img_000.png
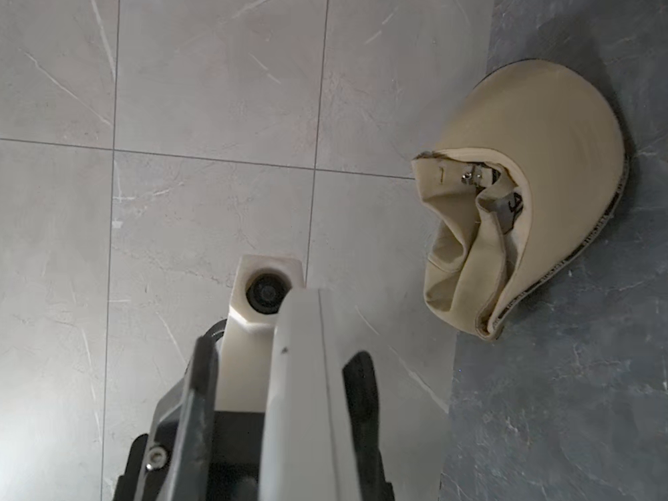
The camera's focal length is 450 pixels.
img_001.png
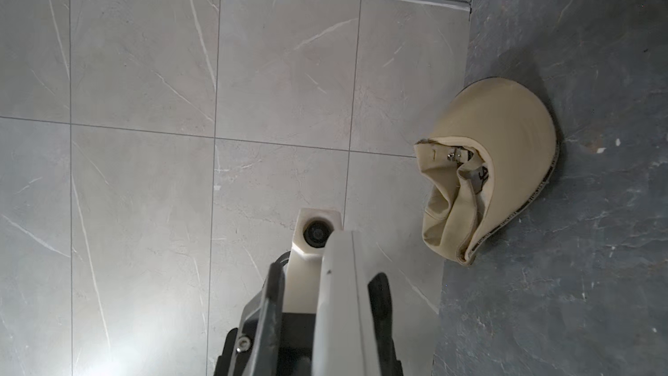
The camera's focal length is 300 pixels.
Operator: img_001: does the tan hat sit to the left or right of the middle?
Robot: right
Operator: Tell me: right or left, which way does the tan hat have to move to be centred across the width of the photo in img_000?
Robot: left
